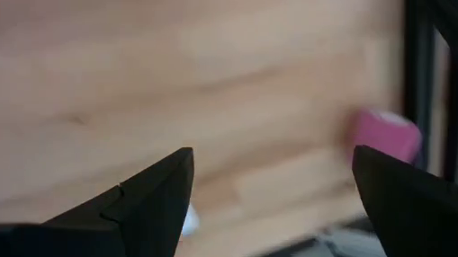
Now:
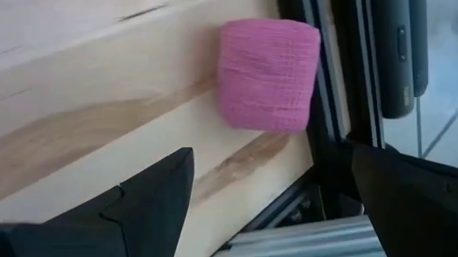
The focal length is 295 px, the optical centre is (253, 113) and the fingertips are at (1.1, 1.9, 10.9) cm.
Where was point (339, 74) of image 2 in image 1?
[438, 145]
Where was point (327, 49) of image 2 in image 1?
[431, 128]
